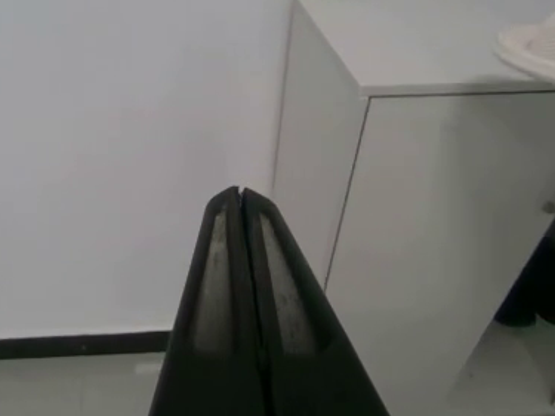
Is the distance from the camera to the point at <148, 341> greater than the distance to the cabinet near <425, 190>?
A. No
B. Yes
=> B. Yes
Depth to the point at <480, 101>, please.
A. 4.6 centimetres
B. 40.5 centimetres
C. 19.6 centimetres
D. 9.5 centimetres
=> B. 40.5 centimetres
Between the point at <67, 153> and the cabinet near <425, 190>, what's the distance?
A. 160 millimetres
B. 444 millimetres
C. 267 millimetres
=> B. 444 millimetres
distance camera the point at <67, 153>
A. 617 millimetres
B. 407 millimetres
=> A. 617 millimetres
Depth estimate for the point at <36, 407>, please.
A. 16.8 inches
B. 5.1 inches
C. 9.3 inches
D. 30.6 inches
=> D. 30.6 inches
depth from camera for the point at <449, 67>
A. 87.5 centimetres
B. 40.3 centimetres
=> B. 40.3 centimetres
